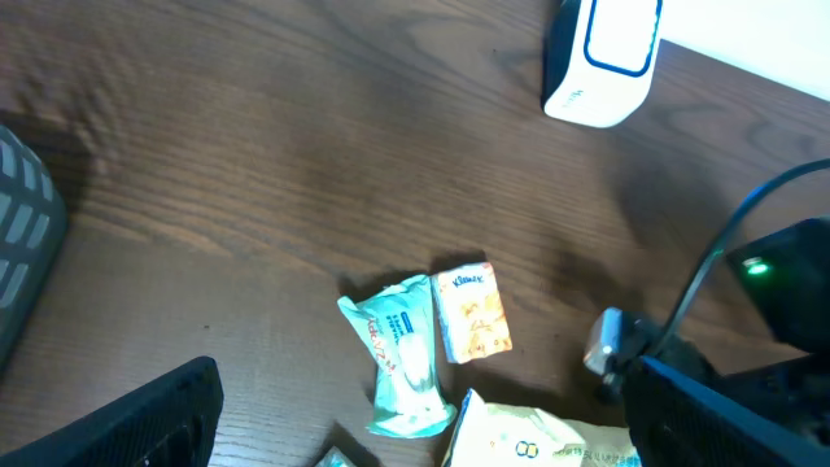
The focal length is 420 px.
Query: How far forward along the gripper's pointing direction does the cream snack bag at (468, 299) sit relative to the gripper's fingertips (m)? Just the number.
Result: 0.210
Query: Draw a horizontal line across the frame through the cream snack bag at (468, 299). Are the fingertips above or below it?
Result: below
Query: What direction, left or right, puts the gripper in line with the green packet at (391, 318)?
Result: left
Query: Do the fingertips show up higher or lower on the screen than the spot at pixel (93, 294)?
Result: lower
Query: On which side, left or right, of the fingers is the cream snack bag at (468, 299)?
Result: right
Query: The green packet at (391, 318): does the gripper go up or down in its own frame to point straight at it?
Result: down
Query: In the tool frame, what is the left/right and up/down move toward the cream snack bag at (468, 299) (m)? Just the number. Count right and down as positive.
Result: (0.041, 0.123)
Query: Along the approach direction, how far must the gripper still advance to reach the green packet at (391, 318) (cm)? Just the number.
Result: 18.5
